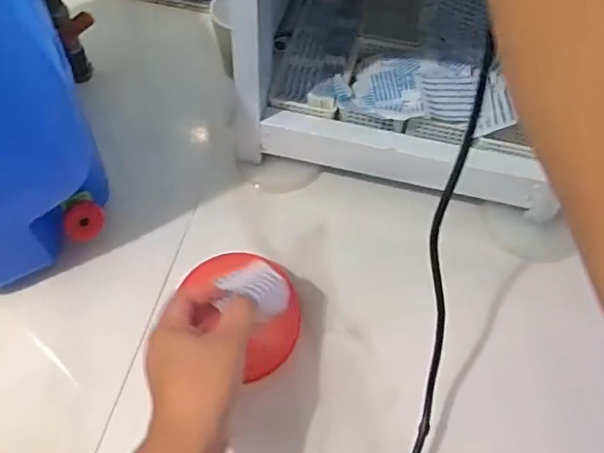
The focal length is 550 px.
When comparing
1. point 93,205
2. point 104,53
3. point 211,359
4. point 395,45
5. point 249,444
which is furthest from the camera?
point 104,53

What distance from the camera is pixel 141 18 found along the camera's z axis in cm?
75.9

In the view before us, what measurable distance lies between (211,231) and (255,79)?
179 mm

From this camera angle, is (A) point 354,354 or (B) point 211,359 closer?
(B) point 211,359

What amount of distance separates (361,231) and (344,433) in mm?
198

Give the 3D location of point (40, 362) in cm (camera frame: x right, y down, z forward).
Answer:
(-24.2, 12.2, 53.4)

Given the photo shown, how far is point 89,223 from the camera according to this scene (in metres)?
0.56

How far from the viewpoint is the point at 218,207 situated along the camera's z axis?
24.81 inches

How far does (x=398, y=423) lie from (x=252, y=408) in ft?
0.43

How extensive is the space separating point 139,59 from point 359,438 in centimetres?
53.9

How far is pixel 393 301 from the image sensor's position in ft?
1.81

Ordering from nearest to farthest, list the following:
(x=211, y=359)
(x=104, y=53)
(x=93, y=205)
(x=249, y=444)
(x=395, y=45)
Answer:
(x=211, y=359)
(x=249, y=444)
(x=93, y=205)
(x=395, y=45)
(x=104, y=53)

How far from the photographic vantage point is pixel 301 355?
1.787 feet

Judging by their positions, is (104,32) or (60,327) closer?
(60,327)

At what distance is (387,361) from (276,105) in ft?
0.92

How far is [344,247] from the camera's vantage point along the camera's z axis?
0.60m

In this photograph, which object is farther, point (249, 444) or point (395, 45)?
point (395, 45)

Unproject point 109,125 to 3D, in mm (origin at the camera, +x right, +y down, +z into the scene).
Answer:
(-243, -130, 685)

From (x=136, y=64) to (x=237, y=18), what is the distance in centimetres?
31.2

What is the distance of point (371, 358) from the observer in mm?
535

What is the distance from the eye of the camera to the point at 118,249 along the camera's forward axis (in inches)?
23.69

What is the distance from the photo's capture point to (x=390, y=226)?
1.958ft

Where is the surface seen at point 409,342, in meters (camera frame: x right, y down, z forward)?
(0.100, 0.104, 0.529)
